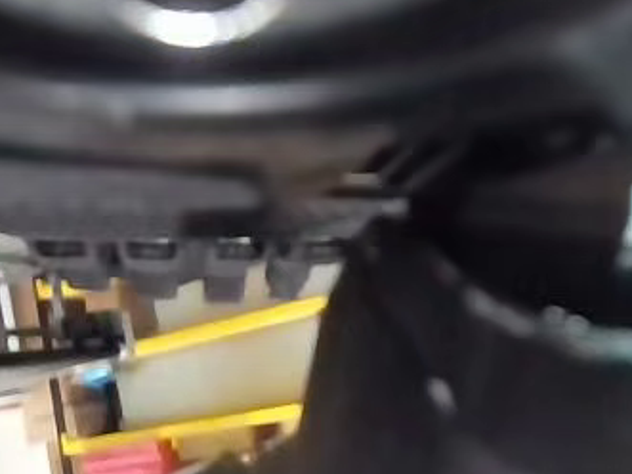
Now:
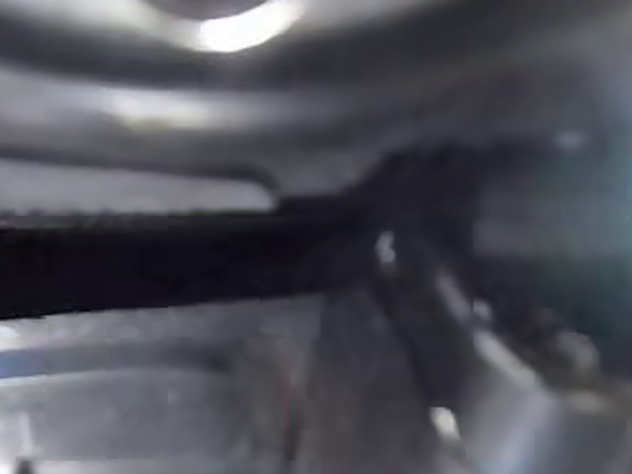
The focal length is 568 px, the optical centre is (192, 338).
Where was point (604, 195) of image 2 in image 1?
moved
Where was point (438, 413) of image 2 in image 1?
on the gripper
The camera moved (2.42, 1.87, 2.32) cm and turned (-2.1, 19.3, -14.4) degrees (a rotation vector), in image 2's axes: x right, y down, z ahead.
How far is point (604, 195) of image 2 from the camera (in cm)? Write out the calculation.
In image 1: it moved, so can't triangulate
Depth by eye ≈ 5.0 cm
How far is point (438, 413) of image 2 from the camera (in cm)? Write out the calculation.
In image 1: it moves with the camera, so can't triangulate
Depth by eye ≈ 4.8 cm
